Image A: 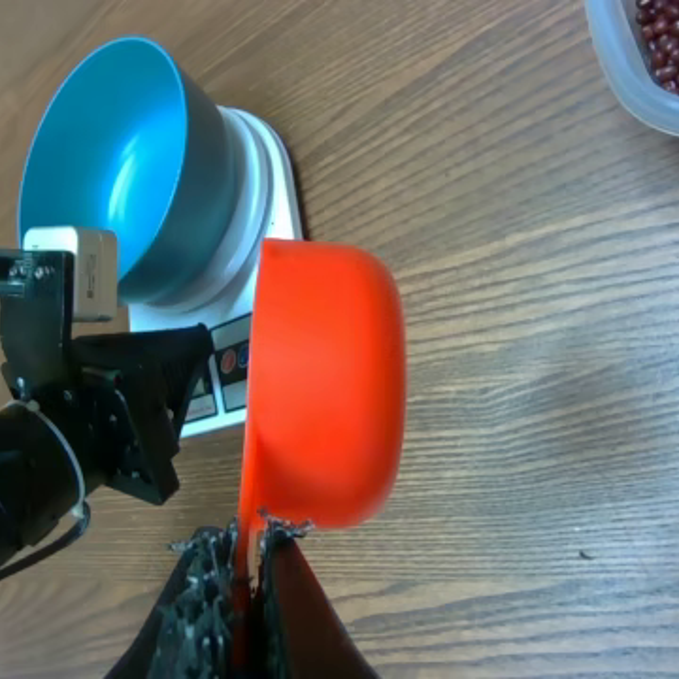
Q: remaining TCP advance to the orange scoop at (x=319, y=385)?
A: 1.4 cm
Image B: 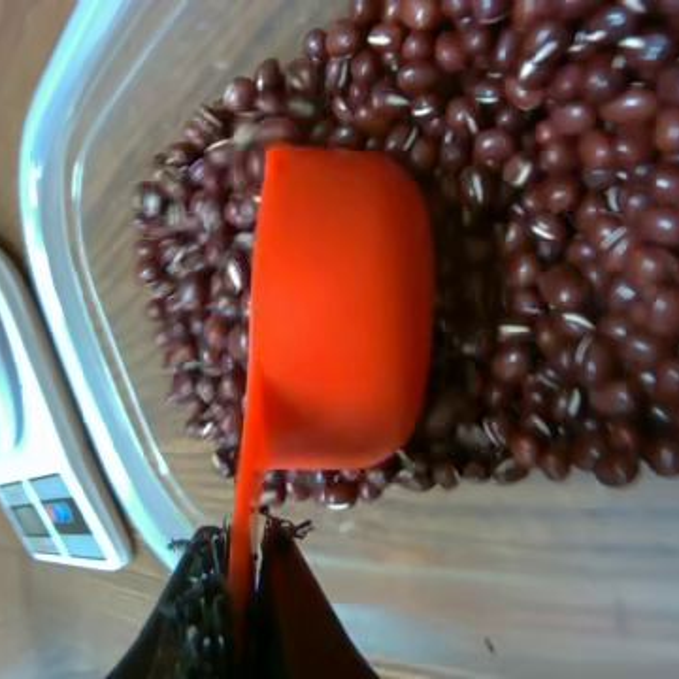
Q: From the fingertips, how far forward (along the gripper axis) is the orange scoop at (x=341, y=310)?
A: 1.7 cm
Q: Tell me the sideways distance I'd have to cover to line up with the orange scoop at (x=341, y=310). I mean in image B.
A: 1.3 cm to the right
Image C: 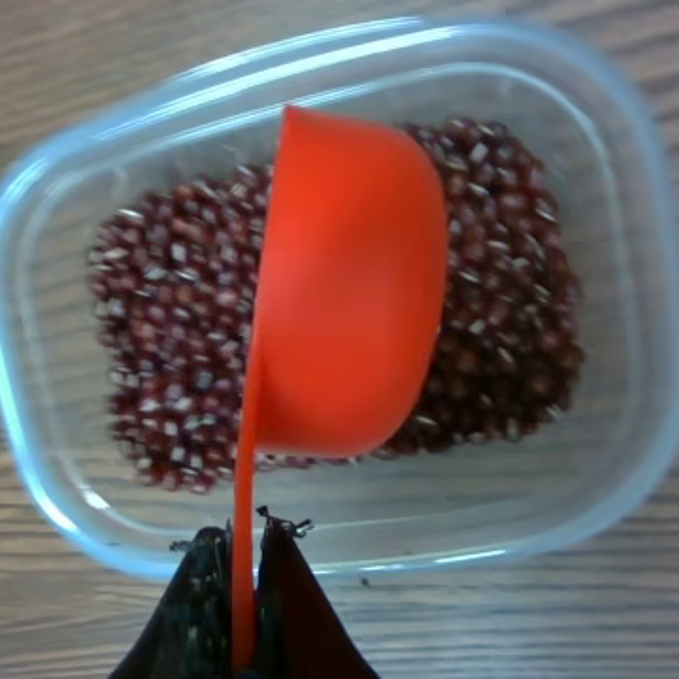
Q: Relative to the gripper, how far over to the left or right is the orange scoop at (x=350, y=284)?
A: 1.5 cm to the right
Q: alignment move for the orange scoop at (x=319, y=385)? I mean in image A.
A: 1.0 cm to the right and 2.4 cm up
